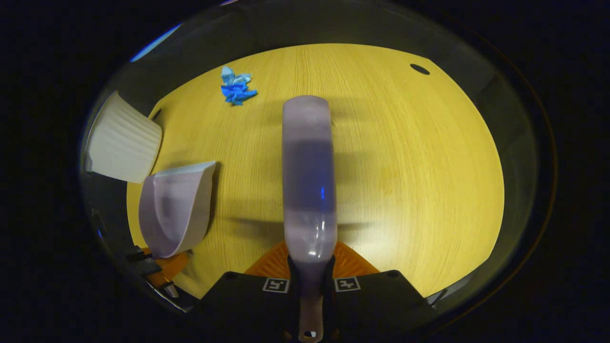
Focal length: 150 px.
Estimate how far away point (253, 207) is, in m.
0.183
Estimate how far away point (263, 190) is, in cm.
18.6
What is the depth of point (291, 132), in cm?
10.8
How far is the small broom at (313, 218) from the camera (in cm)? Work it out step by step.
Real size ≈ 3.8 cm
Edge pixels: (283, 219), (336, 218)
Size in the image = √((336 − 283)² + (219 − 218)²) = 53 px
Distance = focal length × real size / size in the image = 150 × 3.8 / 53 = 10.8 cm
